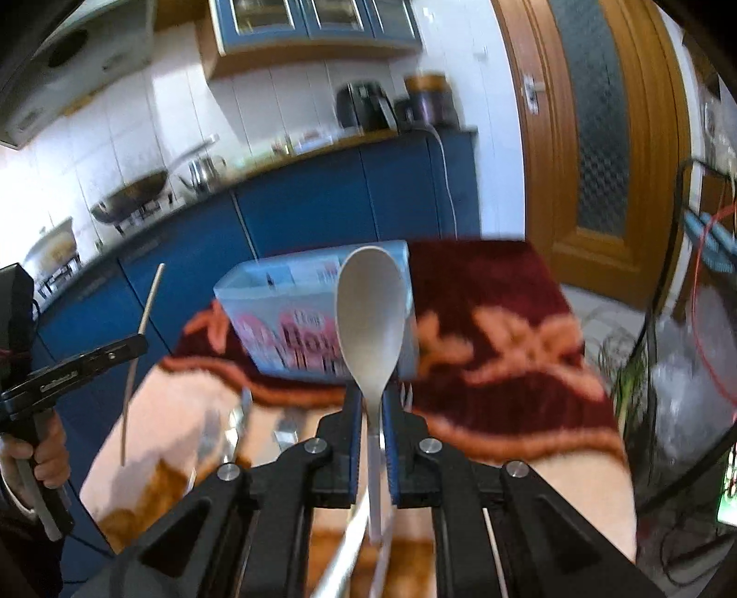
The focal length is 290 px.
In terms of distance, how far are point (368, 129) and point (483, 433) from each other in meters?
1.257

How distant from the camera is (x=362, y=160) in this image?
3.092ft

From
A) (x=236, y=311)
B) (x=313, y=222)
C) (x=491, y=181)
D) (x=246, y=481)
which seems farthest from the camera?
(x=491, y=181)

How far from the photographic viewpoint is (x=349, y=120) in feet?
3.650

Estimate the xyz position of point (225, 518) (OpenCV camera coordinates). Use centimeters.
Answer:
(-3.2, 4.8, 4.3)

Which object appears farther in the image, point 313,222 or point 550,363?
point 313,222

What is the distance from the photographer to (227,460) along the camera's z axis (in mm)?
206

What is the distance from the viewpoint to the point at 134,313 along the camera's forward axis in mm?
602

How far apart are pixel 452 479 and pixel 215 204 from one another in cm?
82.9

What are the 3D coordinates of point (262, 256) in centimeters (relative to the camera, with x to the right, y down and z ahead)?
(-32.5, -13.5, 83.0)

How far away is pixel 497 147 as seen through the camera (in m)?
1.221

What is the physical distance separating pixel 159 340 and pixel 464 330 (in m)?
0.819

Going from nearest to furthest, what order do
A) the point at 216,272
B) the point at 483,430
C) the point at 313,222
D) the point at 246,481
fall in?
the point at 246,481, the point at 483,430, the point at 216,272, the point at 313,222

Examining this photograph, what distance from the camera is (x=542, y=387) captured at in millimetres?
206

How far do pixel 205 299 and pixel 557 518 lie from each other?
881 mm

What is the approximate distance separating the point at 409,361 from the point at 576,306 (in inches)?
49.99

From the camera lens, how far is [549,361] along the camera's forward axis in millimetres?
243

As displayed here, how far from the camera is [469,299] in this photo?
0.339m

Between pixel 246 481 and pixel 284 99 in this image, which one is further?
pixel 284 99

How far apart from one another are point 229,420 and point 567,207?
1.435 meters

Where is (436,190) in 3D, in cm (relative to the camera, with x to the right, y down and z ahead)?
(31.4, -51.0, 123.2)

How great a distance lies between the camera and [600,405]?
17.2 cm

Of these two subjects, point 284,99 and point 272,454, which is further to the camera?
point 284,99
